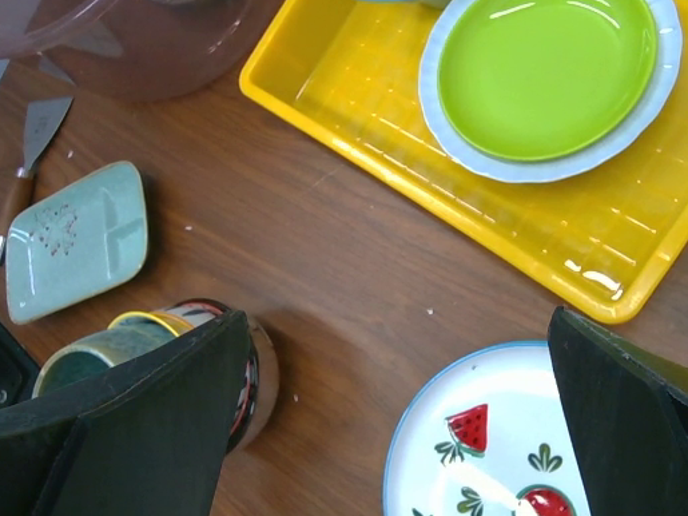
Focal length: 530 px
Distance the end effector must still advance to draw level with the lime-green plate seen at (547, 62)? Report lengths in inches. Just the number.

10.5

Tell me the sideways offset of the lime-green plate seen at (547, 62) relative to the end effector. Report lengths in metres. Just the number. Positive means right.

0.105

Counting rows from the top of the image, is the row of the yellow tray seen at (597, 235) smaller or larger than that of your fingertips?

smaller

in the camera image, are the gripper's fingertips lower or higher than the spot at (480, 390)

higher

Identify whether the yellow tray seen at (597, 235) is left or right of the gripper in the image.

right

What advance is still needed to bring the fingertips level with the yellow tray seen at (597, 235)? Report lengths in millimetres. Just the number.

167

